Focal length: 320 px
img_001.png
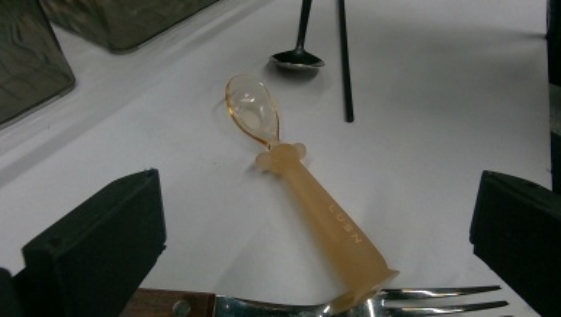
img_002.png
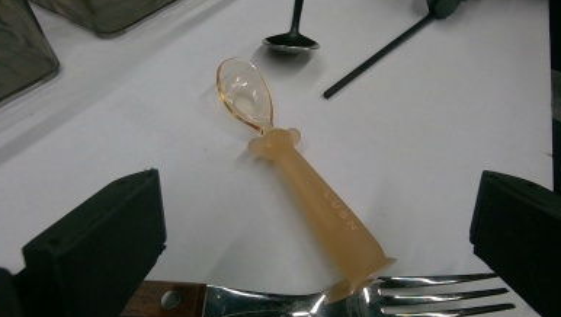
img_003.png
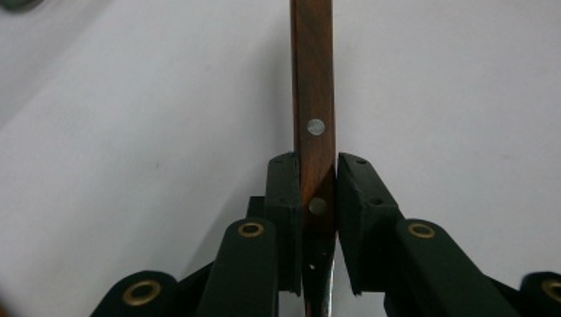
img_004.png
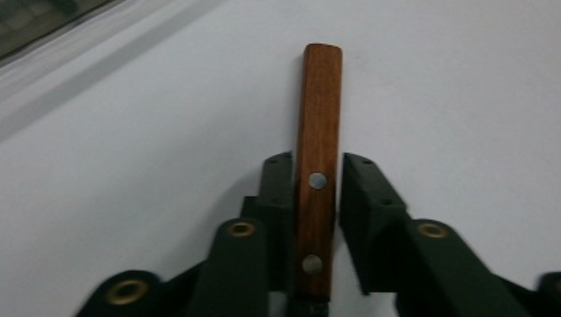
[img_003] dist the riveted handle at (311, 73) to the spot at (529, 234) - 111 millimeters.
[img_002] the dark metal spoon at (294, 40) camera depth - 202 millimeters.
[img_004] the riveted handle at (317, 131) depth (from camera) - 96 millimeters.
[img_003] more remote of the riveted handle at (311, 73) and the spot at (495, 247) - The spot at (495, 247).
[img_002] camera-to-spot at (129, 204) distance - 74 millimeters.
